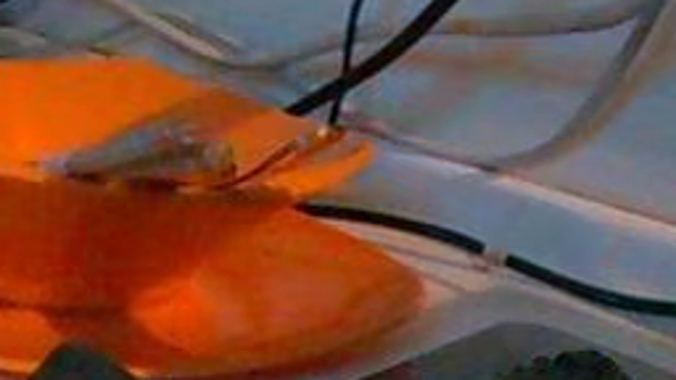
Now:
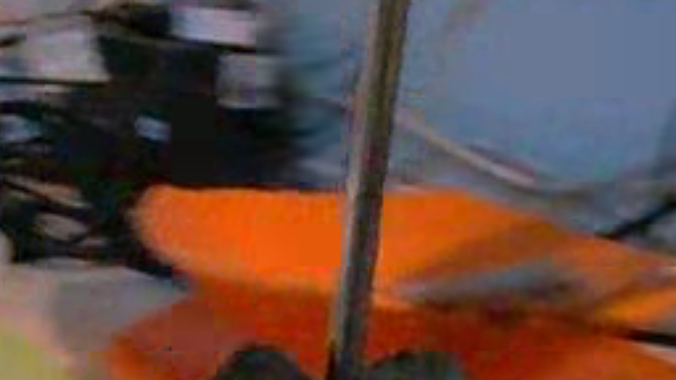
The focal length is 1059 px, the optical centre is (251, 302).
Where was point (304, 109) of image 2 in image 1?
out of view
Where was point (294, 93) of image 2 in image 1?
out of view
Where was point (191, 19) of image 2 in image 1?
out of view
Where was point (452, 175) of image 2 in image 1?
[148, 46]
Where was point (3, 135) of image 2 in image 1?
out of view
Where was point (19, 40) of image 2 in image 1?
out of view
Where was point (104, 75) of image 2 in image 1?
out of view
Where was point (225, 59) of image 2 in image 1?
out of view
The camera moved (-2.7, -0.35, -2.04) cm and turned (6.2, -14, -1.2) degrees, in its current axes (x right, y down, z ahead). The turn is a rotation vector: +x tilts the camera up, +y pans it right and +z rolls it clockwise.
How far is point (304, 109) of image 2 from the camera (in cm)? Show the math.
In image 1: out of view, so can't triangulate
Depth by eye ~ 72.6 cm
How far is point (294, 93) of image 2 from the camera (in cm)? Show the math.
In image 1: out of view, so can't triangulate
Depth by eye ~ 72.5 cm
